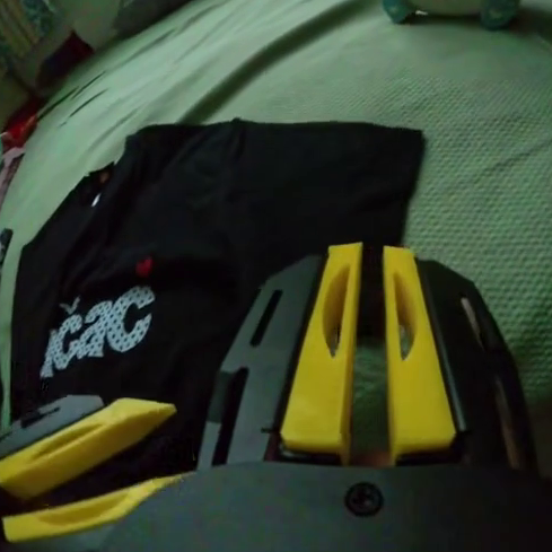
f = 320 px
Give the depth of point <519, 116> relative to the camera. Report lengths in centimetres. ~26.8 cm
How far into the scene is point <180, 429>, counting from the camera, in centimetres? ~32.1 cm
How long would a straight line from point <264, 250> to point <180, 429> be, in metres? ~0.213 m
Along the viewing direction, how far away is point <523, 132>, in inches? ~10.3 in
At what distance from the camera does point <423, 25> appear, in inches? ~16.2 in
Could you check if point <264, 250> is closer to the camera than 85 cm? yes
